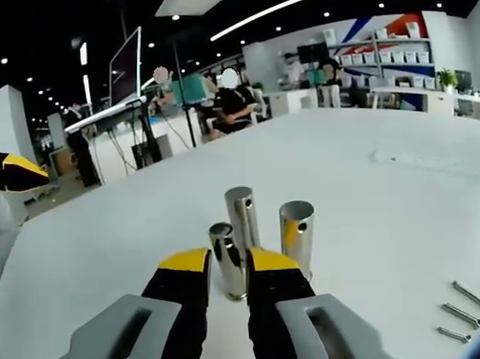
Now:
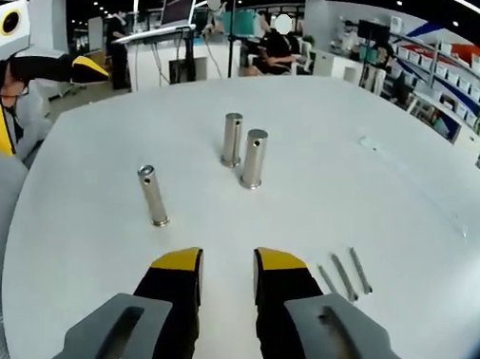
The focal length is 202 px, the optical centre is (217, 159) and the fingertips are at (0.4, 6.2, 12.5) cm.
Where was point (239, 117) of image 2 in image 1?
[247, 193]
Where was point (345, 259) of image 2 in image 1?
[454, 298]
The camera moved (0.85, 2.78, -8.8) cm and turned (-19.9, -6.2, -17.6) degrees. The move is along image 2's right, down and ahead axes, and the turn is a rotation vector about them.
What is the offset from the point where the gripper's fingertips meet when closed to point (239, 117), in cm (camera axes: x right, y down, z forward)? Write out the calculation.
Match in image 1: (247, 193)
Lens distortion: small
Without the rotation = (247, 193) rotated by (19.9, 6.2, 17.6) degrees = (268, 134)
Parallax in x = 268 - 239 = 29 px
Pixels from centre = 268 - 217 = 51 px
Depth = (focal length * move right - pixels from centre * move ahead) / parallax = (202 * 0.85 - 51 * (-8.8)) / 29 = (171.7 - (-448.8)) / 29 = 620.5 / 29 = 21.4 cm
Right of the camera ~ 2.3 cm
Down from the camera ~ -4.6 cm
Offset = (right, down, depth) - fingertips = (2.3, -4.6, 21.4) - (0.4, 6.2, 12.5) = (1.9, -10.8, 8.9) cm
If I closed now, would that point be between the fingertips? no
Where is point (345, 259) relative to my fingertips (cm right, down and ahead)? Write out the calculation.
Match in image 1: (454, 298)
Lens distortion: too large to triangulate
Depth ~ 14.1 cm
Right of the camera ~ 11.7 cm
Down from the camera ~ 9.2 cm
Offset = (right, down, depth) - fingertips = (11.7, 9.2, 14.1) - (0.4, 6.2, 12.5) = (11.3, 3.0, 1.6) cm
If I closed now, would that point be between the fingertips? no
